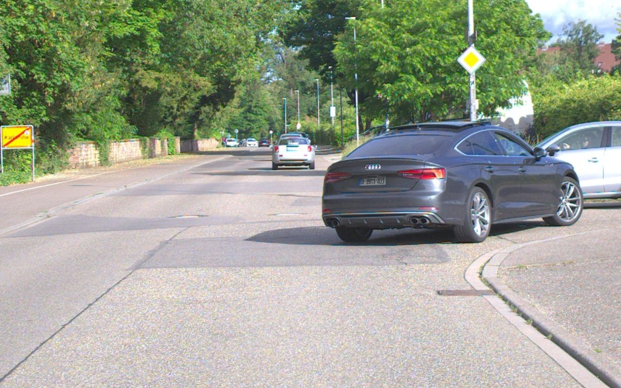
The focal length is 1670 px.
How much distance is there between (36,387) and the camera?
32.6ft

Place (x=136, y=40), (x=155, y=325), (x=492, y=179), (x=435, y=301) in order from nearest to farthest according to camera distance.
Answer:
(x=155, y=325) < (x=435, y=301) < (x=492, y=179) < (x=136, y=40)

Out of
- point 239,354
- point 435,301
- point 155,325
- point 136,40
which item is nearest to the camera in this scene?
point 239,354

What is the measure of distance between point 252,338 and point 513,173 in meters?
8.59

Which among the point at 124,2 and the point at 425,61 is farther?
the point at 124,2

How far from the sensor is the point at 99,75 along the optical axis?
184 ft

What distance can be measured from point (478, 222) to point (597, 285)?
4.17 meters

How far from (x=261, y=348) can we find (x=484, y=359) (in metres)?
1.57

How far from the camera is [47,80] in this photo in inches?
2313

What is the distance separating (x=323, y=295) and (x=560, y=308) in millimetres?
2309

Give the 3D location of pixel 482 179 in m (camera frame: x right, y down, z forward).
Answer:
(1.96, -0.16, 19.08)

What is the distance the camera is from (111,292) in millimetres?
15421

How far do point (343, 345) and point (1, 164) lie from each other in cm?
4150

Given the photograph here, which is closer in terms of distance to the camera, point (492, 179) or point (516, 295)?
point (516, 295)

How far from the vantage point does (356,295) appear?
1498cm

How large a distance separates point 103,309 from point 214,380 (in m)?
4.09

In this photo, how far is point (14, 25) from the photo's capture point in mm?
48953

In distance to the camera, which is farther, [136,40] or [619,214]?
[136,40]

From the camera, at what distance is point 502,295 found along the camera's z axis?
15.2 meters

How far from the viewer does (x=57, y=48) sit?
52.3m

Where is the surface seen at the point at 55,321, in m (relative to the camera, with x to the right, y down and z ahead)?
(-2.03, 1.01, 13.28)

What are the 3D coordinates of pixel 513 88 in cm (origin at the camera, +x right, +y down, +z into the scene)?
(636, -329, 5233)

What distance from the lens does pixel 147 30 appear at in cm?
7000
